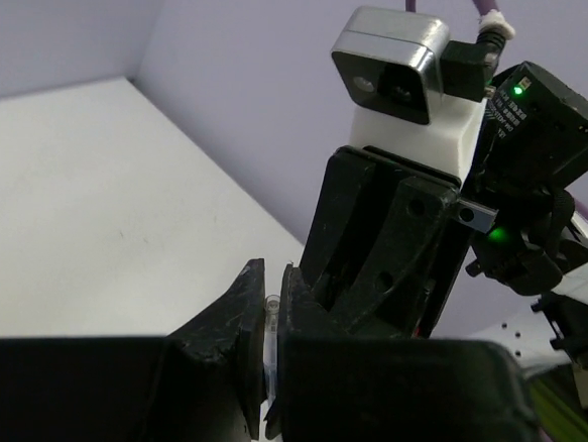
The spot at pixel (564, 433) has a depth from the camera of 252 centimetres.
The distance between the camera and the spot at pixel (243, 325) comes out to 9 centimetres.
The spot at pixel (49, 15) is at a depth of 60 centimetres.
The z-distance from the camera to the spot at pixel (126, 224) is 61 centimetres.
Comparing how far the spot at pixel (105, 280) and the spot at pixel (157, 17) are from the camera, the nearer is the spot at pixel (105, 280).
Measured in 3D, the distance from the spot at pixel (49, 15) to the spot at pixel (306, 217) is 57 centimetres.
The straight-line distance between the spot at pixel (105, 280) and the spot at pixel (157, 17) is 55 centimetres.
